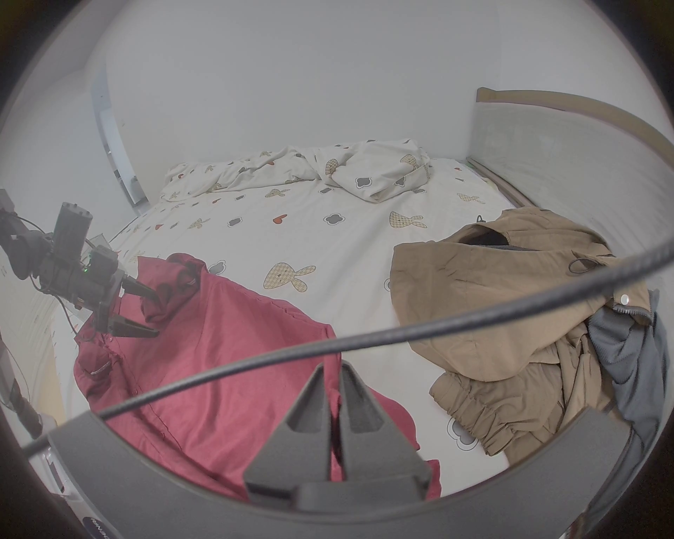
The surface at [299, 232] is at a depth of 37 cm.
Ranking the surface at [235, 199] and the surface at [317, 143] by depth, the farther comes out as the surface at [317, 143].
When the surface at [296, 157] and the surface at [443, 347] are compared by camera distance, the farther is the surface at [296, 157].
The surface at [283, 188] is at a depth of 60 cm.
